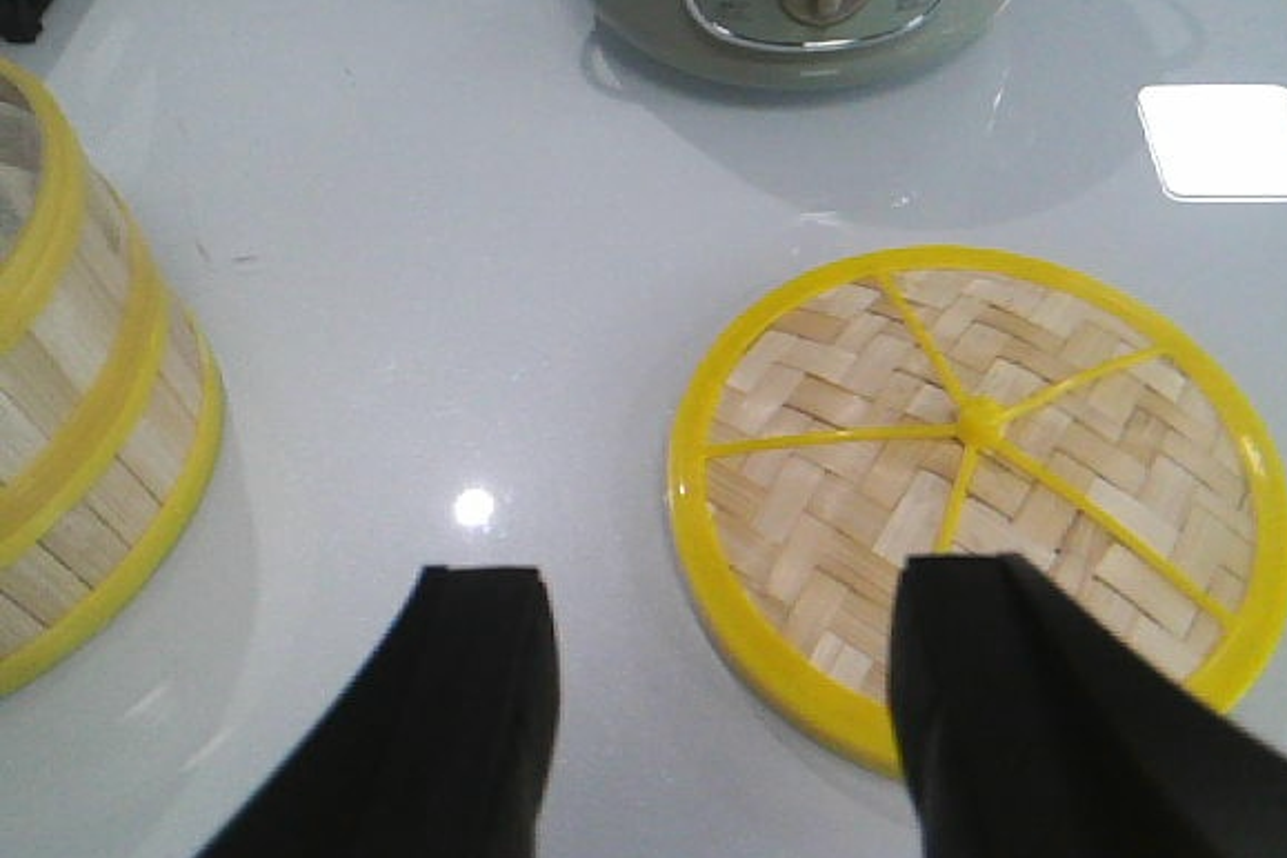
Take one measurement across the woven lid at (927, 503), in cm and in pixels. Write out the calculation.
Actual span ≈ 22.1 cm
Edge pixels: (681, 550), (1268, 439)
Span in the image = √((1268 − 681)² + (550 − 439)²) = 597 px
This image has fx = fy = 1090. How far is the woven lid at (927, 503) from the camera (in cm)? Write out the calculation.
Distance from the camera = focal length × actual span ÷ span in the image = 1090 × 22.1 ÷ 597 = 40.4 cm
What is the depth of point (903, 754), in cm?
10.4
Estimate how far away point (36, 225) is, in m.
0.337
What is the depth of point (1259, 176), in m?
0.521
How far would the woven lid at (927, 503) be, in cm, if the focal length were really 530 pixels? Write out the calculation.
Distance from the camera = focal length × actual span ÷ span in the image = 530 × 22.1 ÷ 597 = 19.6 cm
